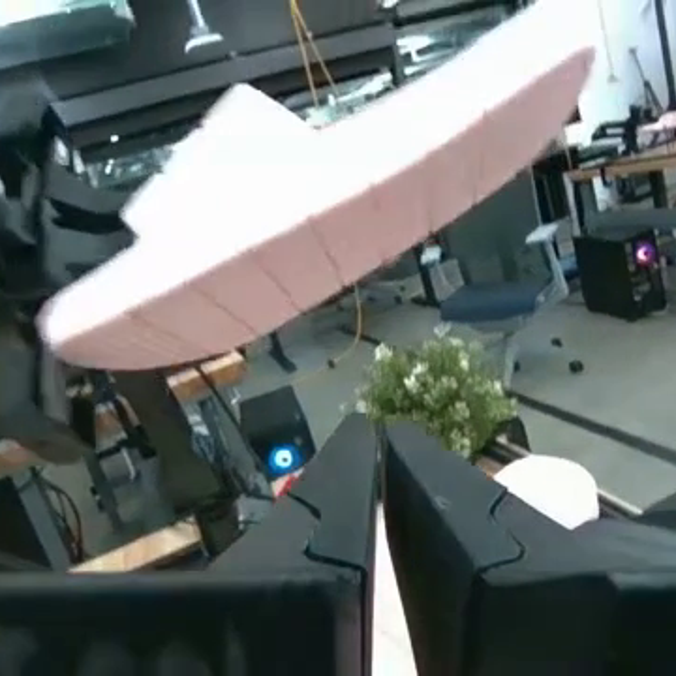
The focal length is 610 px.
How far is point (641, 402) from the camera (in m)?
2.564
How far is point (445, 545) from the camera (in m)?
0.067
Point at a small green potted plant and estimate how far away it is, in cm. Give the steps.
Pixel: (434, 387)
Edges: (374, 360), (513, 419)
Span in the image = √((513 - 374)² + (419 - 360)²) = 151 px
Physical span ≈ 16.6 cm
Depth = focal length × physical span / span in the image = 610 × 16.6 / 151 = 67.1 cm
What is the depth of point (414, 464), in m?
0.084
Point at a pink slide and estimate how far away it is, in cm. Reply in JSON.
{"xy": [284, 205], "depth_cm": 21.1}
